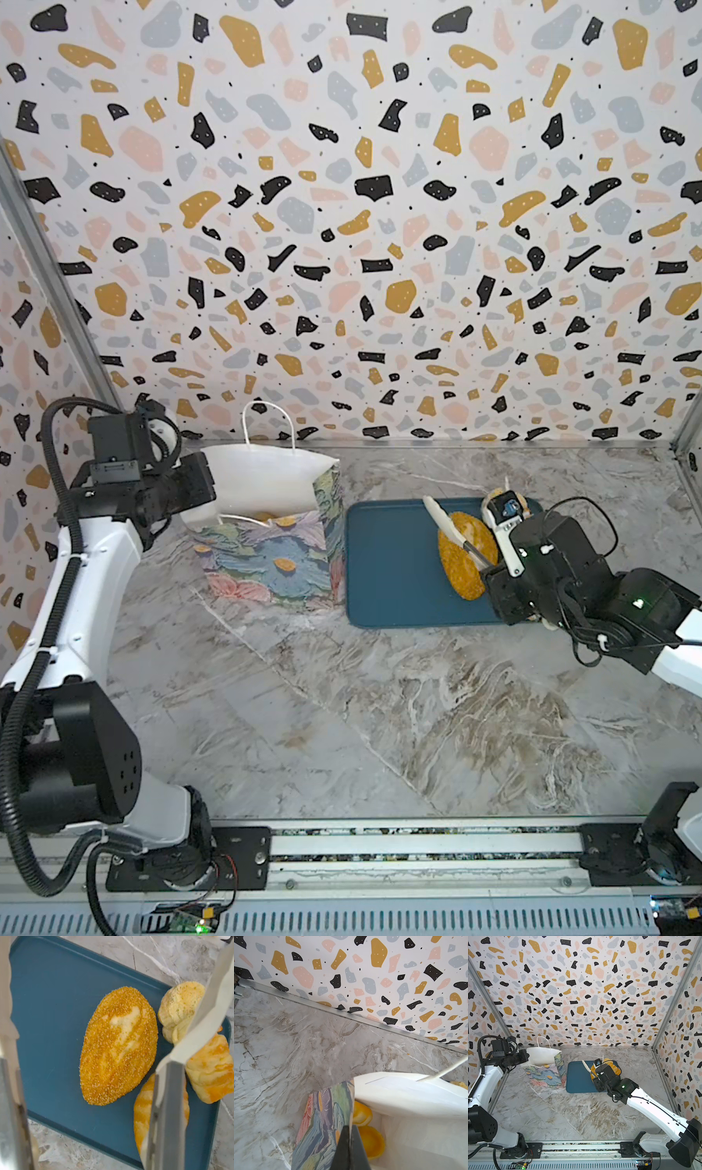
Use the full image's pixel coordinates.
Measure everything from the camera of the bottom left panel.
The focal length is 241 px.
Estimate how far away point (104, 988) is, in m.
0.393
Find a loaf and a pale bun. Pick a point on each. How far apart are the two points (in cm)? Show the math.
Loaf: at (118, 1051), depth: about 29.7 cm
Pale bun: at (177, 1006), depth: about 34.0 cm
Offset in the image plane: about 10.6 cm
Depth offset = 34.0 - 29.7 = 4.3 cm
Total distance = sqrt(offset in the image plane^2 + depth offset^2) = sqrt(10.6^2 + 4.3^2) = 11.4 cm
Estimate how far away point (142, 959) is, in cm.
43.5
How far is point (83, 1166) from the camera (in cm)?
30.5
